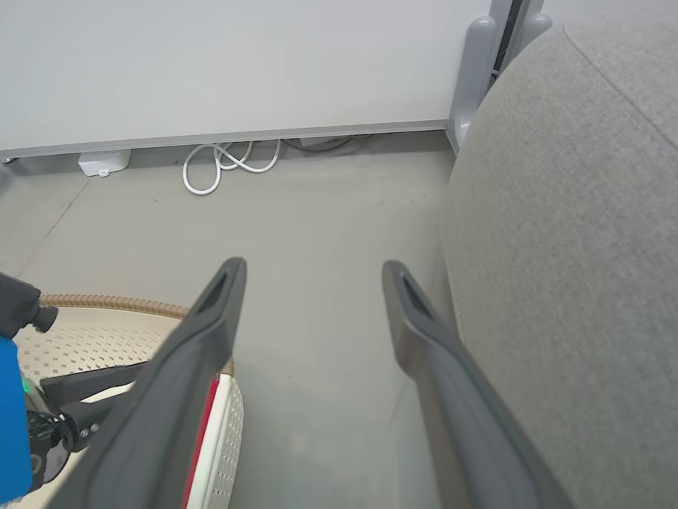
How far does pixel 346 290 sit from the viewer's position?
505 mm

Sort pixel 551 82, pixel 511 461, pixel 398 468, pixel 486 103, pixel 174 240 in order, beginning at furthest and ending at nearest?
pixel 174 240 → pixel 398 468 → pixel 486 103 → pixel 551 82 → pixel 511 461

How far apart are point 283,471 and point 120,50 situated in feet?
2.080

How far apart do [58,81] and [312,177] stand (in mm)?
461

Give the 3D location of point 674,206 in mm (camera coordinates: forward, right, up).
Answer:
(139, 133, 19)

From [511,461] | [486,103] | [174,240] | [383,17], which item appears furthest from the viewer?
[174,240]

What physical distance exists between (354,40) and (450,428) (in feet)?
1.871

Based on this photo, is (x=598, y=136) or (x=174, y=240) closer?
(x=598, y=136)

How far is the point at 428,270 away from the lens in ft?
1.722

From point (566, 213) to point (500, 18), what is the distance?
0.464 m

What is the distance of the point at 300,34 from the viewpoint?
1.648 ft

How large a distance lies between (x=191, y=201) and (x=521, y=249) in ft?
1.886

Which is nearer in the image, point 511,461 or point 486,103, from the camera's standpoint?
point 511,461

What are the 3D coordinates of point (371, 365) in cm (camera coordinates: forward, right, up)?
(43.7, 4.0, -14.0)

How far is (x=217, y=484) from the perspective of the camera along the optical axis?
0.780ft

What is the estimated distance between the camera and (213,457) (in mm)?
233

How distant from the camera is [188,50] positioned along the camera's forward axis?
0.510 meters

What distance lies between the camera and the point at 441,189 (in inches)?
24.74

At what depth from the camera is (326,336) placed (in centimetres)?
46.2

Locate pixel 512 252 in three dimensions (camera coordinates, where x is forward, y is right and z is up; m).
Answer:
(0.229, 0.111, 0.001)

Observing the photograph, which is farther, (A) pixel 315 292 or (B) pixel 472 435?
(A) pixel 315 292

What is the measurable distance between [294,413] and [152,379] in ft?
1.240

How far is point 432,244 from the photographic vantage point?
0.555m
